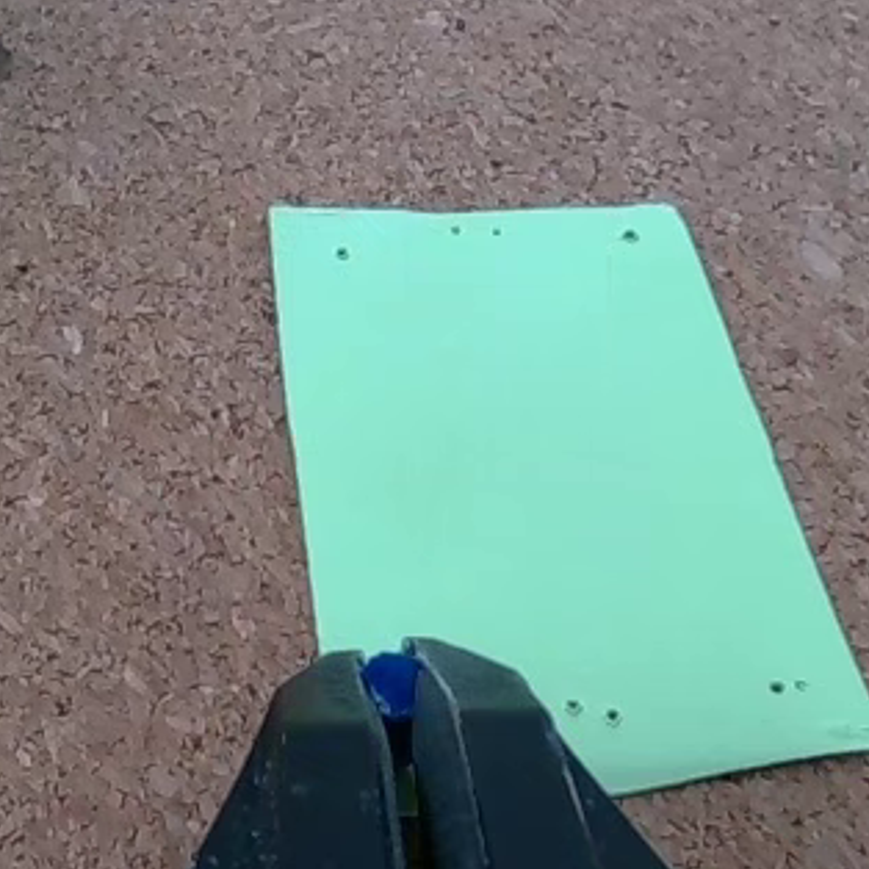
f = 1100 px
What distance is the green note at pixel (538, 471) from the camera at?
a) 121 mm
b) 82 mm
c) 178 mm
a

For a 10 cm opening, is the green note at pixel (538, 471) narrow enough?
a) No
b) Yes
b

